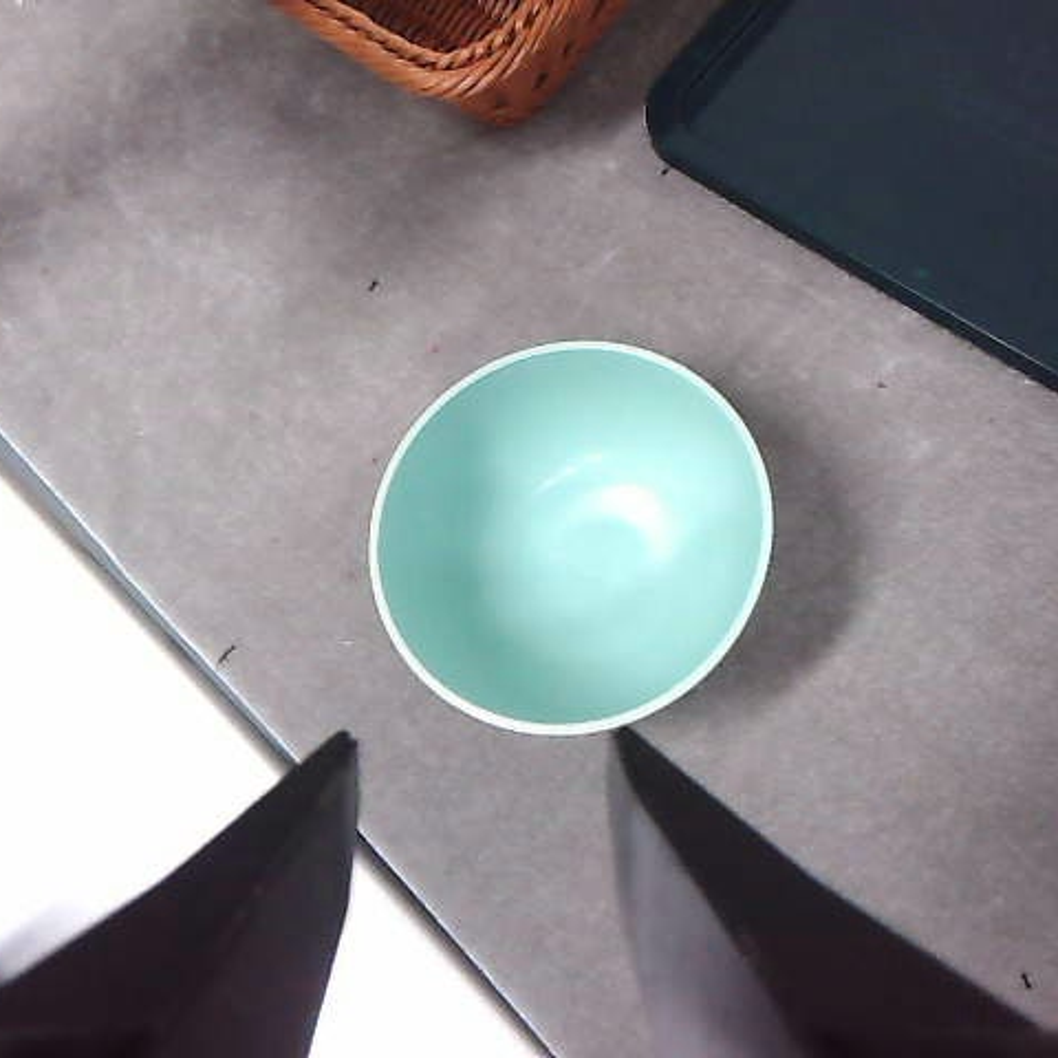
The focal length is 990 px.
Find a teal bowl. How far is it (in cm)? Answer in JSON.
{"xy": [571, 541], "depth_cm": 33.8}
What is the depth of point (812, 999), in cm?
6.9
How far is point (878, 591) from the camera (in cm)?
31.0
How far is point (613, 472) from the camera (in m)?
0.337
